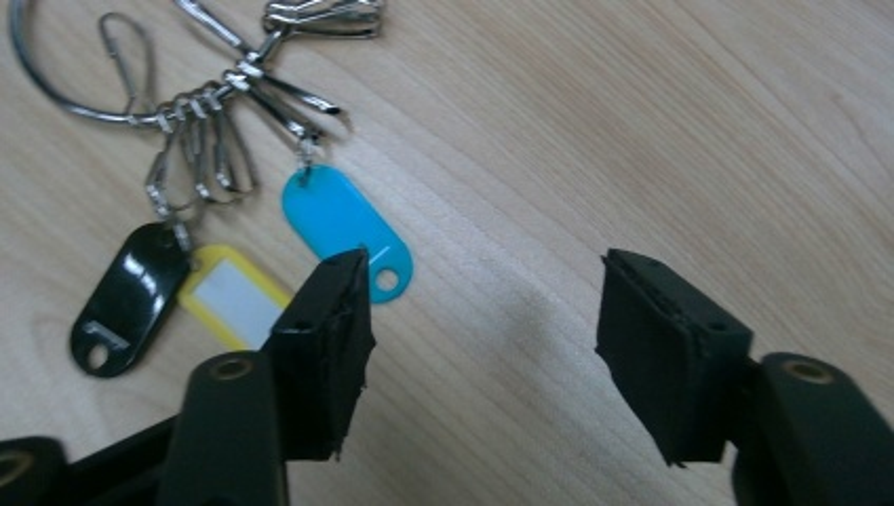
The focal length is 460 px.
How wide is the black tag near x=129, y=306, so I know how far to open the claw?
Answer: 21 millimeters.
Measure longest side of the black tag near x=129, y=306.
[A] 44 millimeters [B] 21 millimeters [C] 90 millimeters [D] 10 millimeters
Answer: A
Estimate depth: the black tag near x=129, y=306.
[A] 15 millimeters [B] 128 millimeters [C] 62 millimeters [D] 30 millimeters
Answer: B
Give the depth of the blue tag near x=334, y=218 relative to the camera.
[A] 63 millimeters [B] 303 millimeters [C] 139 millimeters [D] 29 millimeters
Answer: C
